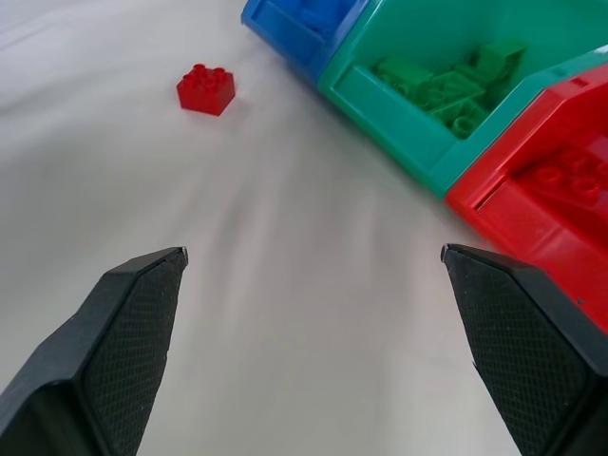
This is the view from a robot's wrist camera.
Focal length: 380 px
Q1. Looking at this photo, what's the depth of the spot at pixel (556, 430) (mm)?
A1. 60 millimeters.

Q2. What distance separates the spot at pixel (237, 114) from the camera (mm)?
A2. 270 millimeters.

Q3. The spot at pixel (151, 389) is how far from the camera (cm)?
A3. 7.6 centimeters.

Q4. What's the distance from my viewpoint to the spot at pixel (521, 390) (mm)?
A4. 68 millimeters.

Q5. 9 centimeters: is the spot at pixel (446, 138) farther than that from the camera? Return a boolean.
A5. True

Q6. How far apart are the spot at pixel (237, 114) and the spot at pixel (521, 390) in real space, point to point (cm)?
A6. 24.5 centimeters.

